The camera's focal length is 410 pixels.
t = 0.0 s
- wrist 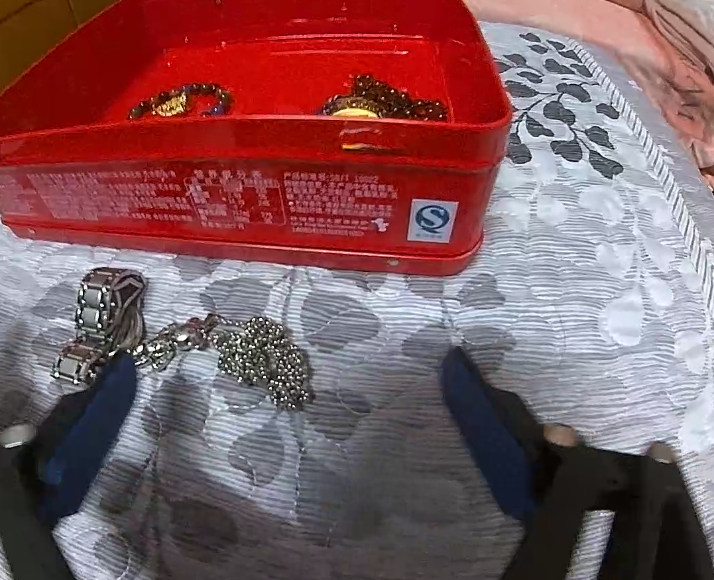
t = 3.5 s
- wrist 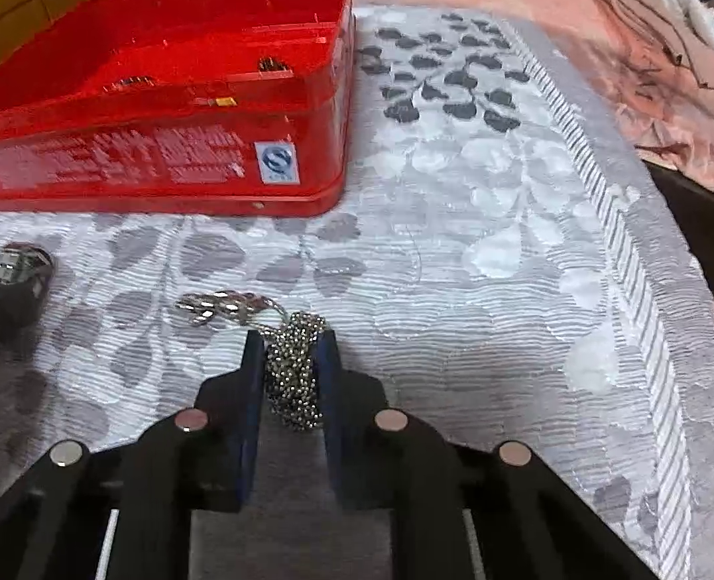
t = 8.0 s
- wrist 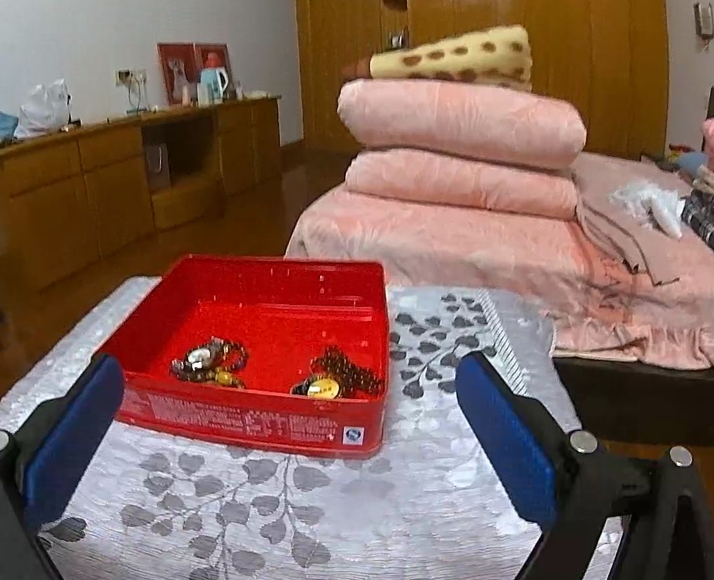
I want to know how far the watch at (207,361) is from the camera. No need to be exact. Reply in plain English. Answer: It's roughly 0.38m from the lens.
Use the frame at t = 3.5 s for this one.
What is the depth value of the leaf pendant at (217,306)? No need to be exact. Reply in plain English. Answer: Depth: 0.15m.
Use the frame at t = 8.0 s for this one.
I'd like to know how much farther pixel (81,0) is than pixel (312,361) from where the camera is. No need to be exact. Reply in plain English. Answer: Around 1.01m deeper.
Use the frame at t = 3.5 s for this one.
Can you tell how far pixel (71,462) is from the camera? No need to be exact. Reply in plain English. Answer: Somewhere near 0.06m.
